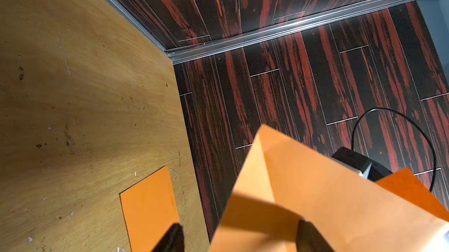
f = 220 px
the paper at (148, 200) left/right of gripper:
Left
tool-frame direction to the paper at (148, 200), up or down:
Down
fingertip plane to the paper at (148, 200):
0.22 metres
